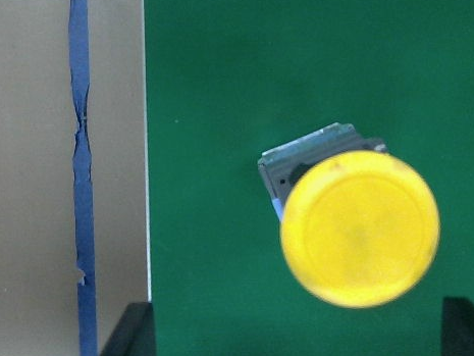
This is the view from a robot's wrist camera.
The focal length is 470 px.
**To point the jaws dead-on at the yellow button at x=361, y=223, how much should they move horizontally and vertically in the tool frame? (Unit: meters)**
0.018 right / 0.036 up

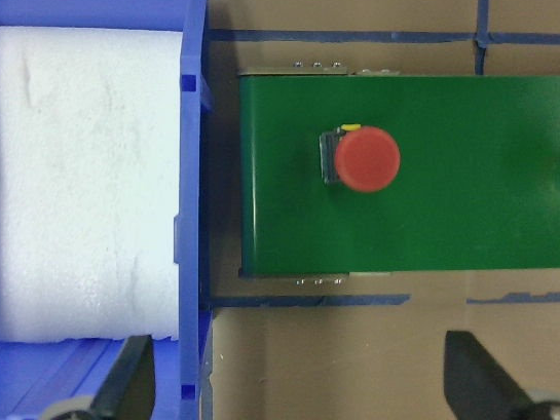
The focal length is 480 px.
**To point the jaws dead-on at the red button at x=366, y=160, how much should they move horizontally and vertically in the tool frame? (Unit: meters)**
0.056 right / 0.050 up

